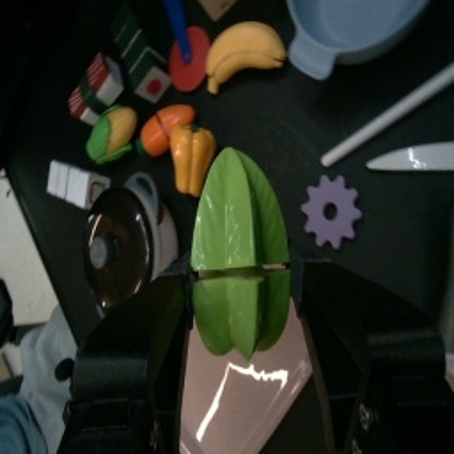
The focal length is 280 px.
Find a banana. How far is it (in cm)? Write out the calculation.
Pixel: (247, 50)
Endpoints: (206, 66), (278, 37)
Apparent size = sqrt((278 - 206)**2 + (66 - 37)**2) = 78 px
Real size ~ 8.3 cm
Distance = focal length * real size / apparent size = 280 * 8.3 / 78 = 29.8 cm
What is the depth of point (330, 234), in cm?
26.6
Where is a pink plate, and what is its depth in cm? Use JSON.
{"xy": [227, 405], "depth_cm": 32.0}
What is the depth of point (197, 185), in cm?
31.8
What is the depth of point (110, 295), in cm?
31.1
